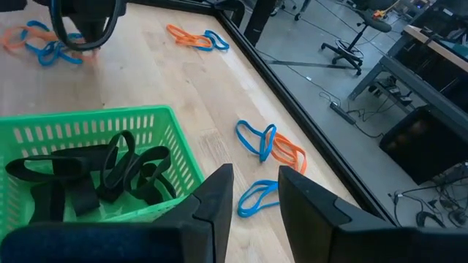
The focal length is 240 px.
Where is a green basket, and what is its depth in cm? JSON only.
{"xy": [36, 134], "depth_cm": 20.5}
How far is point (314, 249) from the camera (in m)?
0.069
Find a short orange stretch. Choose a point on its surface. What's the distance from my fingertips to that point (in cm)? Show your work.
Where the fingertips would meet: pixel (258, 173), depth ≈ 10.9 cm
Short orange stretch: pixel (187, 39), depth ≈ 46.9 cm
Forward = object depth − fingertip depth = 46.9 − 10.9 = 36.0 cm
Right of the fingertips ≈ -10.6 cm
Down from the fingertips ≈ -20.3 cm
Straight-line distance = √(forward² + right² + down²) = √(36.0² + (-10.6)² + (-20.3)²) = 42.7 cm
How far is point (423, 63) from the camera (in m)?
2.149
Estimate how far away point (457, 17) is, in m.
1.994
